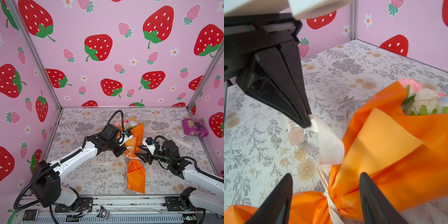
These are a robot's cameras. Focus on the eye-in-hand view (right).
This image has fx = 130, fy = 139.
Straight-line range from the fingertips to the cream ribbon at pixel <329, 147>: three centimetres.
